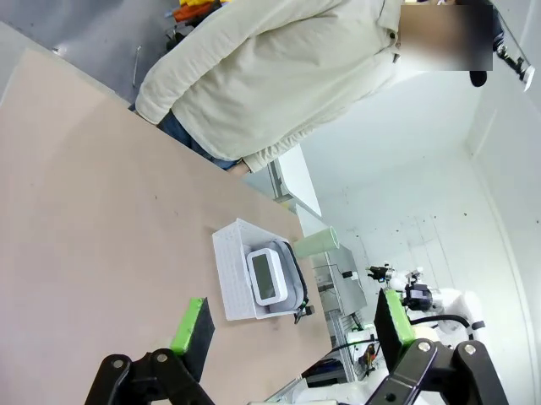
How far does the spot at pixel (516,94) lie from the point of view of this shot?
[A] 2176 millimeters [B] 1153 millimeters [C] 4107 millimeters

[A]

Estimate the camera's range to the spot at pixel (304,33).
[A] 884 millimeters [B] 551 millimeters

[B]

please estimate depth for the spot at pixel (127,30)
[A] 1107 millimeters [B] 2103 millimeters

[B]

